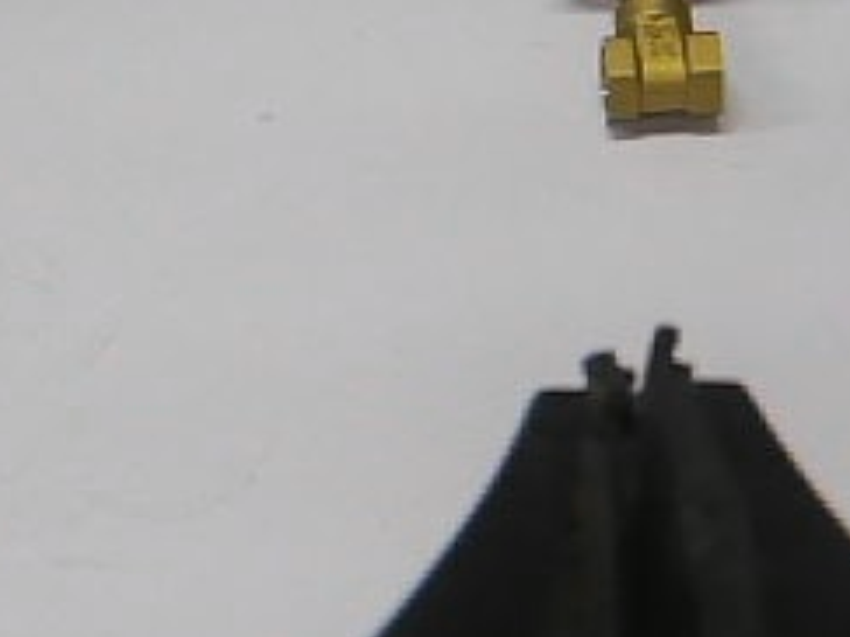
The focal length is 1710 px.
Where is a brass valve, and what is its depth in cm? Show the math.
Location: (662, 61)
Edges: (610, 35), (718, 35)
Apparent size = 718 - 610 = 108 px
Physical size ≈ 3.2 cm
Distance from the camera = focal length · physical size / apparent size = 1710 · 3.2 / 108 = 50.7 cm
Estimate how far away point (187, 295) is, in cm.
44.8
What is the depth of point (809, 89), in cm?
51.1
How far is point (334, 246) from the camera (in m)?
0.463
